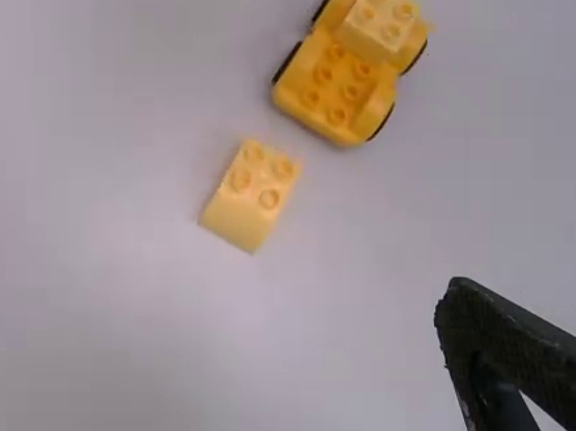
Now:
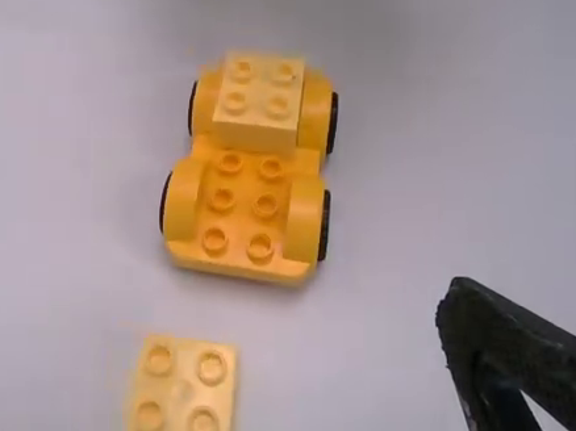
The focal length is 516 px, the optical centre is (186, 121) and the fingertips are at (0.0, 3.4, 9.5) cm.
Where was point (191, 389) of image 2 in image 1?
[268, 176]
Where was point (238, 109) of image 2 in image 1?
[365, 22]
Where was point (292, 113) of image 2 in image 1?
[398, 41]
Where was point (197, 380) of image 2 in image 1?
[274, 173]
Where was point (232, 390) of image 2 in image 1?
[291, 186]
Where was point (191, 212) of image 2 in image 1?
[305, 75]
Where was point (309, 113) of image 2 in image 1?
[408, 45]
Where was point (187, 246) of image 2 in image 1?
[290, 95]
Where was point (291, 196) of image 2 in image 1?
[372, 94]
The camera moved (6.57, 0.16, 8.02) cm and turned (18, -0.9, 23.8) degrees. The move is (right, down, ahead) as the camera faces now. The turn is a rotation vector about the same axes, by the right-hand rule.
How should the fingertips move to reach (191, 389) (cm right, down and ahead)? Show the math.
Same point in image 1: (268, 176)
Lens distortion: small
Without the rotation = (268, 176) rotated by (-18, 0.9, -23.8) degrees = (334, 302)
Disparity in x = 334 - 191 = 143 px
Pixels from centre = 334 - 186 = 148 px
Depth = (focal length * move right - pixels from centre * move ahead) / disparity = (516 * 6.57 - 148 * 8.02) / 143 = (3390.12 - 1186.96) / 143 = 2203.16 / 143 = 15.4 cm
Right of the camera = (x - centre x) * depth / focal length = (191 - 186) * 15.4 / 516 = 0.1 cm
Down from the camera = (y - centre y) * depth / focal length = (389 - 121) * 15.4 / 516 = 8.0 cm
Offset = (right, down, depth) - fingertips = (0.1, 8.0, 15.4) - (0.0, 3.4, 9.5) = (0.1, 4.6, 5.9) cm
If I closed now, would that point be between the fingertips? no
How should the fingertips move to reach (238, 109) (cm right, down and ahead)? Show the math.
Same point in image 1: (365, 22)
Lens distortion: small
Without the rotation = (365, 22) rotated by (-18, 0.9, -23.8) degrees = (347, 117)
Disparity in x = 347 - 238 = 109 px
Pixels from centre = 347 - 186 = 161 px
Depth = (focal length * move right - pixels from centre * move ahead) / disparity = (516 * 6.57 - 161 * 8.02) / 109 = (3390.12 - 1291.22) / 109 = 2098.9 / 109 = 19.3 cm
Right of the camera = (x - centre x) * depth / focal length = (238 - 186) * 19.3 / 516 = 1.9 cm
Down from the camera = (y - centre y) * depth / focal length = (109 - 121) * 19.3 / 516 = -0.4 cm
Offset = (right, down, depth) - fingertips = (1.9, -0.4, 19.3) - (0.0, 3.4, 9.5) = (1.9, -3.8, 9.8) cm
If I closed now, would that point be between the fingertips? no
